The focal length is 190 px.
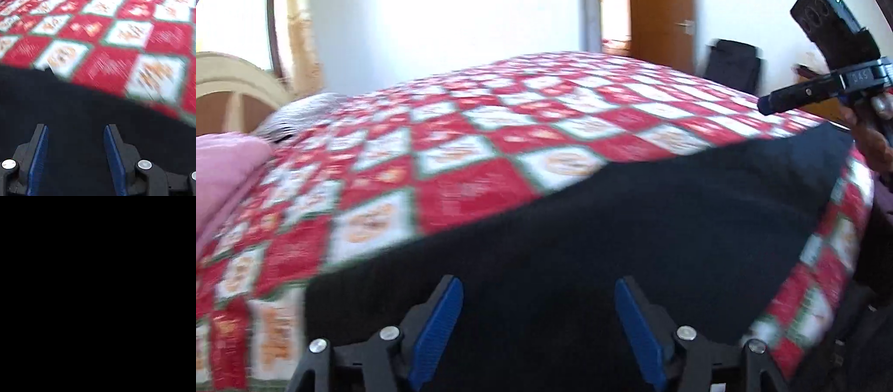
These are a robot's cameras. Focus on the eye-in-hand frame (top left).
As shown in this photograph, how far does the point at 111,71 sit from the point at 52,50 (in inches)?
5.10

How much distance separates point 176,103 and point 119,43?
5.90 inches

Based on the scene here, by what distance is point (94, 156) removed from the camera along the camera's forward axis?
0.643ft

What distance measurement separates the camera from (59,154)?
20.7 cm

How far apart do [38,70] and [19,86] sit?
3.9cm

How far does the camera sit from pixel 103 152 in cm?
19.6

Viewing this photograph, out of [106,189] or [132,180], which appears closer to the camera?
[132,180]

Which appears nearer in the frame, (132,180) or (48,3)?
(132,180)

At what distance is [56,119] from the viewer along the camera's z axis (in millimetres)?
233

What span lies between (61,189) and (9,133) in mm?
113

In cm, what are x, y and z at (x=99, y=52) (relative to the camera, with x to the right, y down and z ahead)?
(0.3, -7.6, 30.4)

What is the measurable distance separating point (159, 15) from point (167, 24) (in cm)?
3.9

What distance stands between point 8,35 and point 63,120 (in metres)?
0.317

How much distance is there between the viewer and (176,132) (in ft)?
0.594

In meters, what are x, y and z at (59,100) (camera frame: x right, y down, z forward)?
(-0.051, 0.004, 0.246)

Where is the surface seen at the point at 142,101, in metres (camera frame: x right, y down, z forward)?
(0.057, 0.005, 0.230)

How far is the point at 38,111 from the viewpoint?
0.805 ft

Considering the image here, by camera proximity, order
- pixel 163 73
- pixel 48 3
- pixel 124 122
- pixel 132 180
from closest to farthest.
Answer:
1. pixel 132 180
2. pixel 124 122
3. pixel 163 73
4. pixel 48 3

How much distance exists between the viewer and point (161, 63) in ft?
0.855

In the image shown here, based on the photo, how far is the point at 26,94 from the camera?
26.4 centimetres

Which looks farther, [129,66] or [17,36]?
[17,36]

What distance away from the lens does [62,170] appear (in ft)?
0.643

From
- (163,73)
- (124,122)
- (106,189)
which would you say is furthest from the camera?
(163,73)
